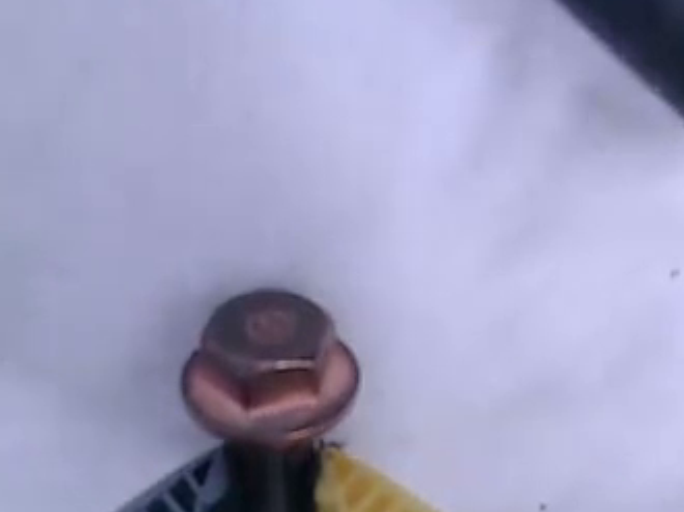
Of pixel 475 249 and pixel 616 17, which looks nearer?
pixel 616 17

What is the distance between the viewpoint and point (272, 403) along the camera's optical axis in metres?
0.098

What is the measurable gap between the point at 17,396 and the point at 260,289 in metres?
0.036

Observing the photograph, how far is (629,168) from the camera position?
98mm

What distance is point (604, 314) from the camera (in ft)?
0.348

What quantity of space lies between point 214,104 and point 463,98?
0.082ft

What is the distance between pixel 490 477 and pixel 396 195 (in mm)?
42

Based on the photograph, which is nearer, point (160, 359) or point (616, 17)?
point (616, 17)

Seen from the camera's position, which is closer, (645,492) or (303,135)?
(303,135)

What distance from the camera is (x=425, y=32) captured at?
9.2cm

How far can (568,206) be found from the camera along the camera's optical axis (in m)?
0.100

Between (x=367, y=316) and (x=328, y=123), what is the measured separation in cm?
2.4

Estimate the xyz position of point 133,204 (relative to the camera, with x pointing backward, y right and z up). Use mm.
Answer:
(-102, -23, 6)

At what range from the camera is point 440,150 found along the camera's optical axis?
0.320 feet

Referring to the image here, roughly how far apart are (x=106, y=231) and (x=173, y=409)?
0.084 feet

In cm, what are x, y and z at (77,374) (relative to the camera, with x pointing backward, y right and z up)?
(-11.4, -3.2, -1.5)

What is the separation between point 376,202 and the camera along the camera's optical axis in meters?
0.101

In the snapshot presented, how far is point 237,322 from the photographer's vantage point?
102mm

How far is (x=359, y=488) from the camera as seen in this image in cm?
10.6

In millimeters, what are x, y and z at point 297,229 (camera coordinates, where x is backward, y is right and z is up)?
(-103, -5, 3)

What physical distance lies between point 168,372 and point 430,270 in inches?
1.36
